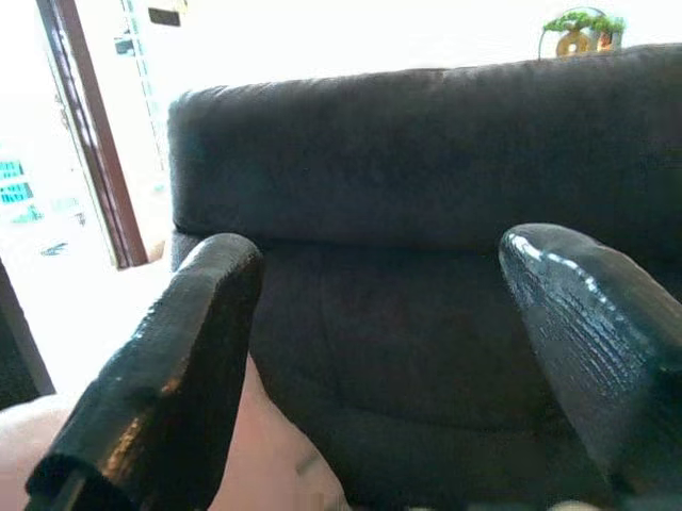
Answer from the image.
Query: What is the true 3D distance from the surface at <336, 290> to the surface at <544, 153>? Use a full sentence.
Result: In the real scene, the surface at <336, 290> and the surface at <544, 153> are separated by 0.263 metres, point to point.
Query: farther from camera: the surface at <658, 296> or the surface at <336, 290>? Use a full sentence.
Result: Of the surface at <658, 296> and the surface at <336, 290>, the more distant from the viewpoint is the surface at <336, 290>.
Query: I want to know how far the surface at <387, 110> is from the camera. Use a full sentence.
Result: From where the picture was taken, the surface at <387, 110> is about 0.459 metres away.
Query: Estimate the distance between the camera and the surface at <544, 153>. Use a full sentence.
Result: Along the camera's viewing axis, the surface at <544, 153> is 0.401 metres out.
Query: How much deeper does the surface at <230, 157> sit in the image than the surface at <416, 119>? Use a full sentence.
Result: The difference in camera distance, the surface at <230, 157> minus the surface at <416, 119>, is 0.091 metres.
Query: Find the distance between the surface at <459, 311> and the camera. Use a full sentence.
Result: The photo places the surface at <459, 311> at a depth of 0.457 metres.
